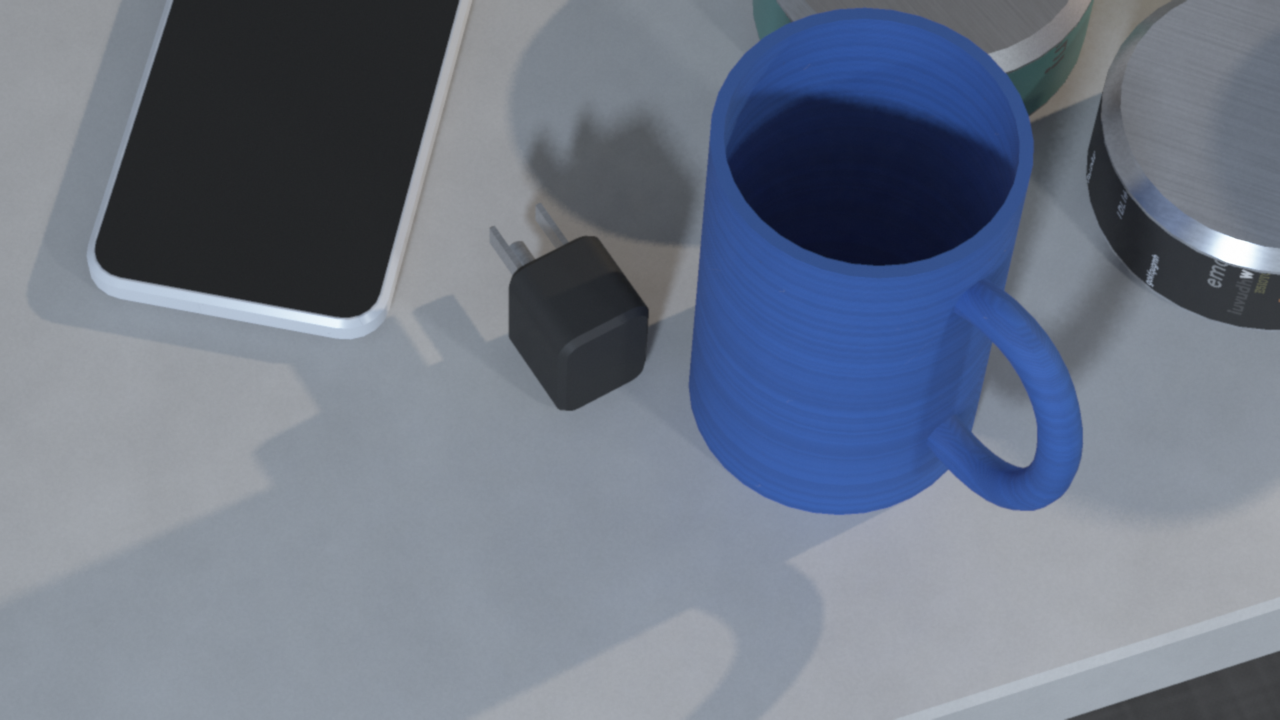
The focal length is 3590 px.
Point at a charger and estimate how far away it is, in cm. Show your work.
Pixel: (573, 316)
Endpoints: (522, 241), (621, 385)
Size in the image = sqrt((621 - 522)^2 + (385 - 241)^2) = 175 px
Actual size ≈ 4.3 cm
Distance = focal length * actual size / size in the image = 3590 * 4.3 / 175 = 88.2 cm
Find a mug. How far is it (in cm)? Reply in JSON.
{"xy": [867, 342], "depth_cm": 77.2}
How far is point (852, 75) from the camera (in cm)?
80.1
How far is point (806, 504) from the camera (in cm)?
83.8
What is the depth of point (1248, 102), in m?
0.86
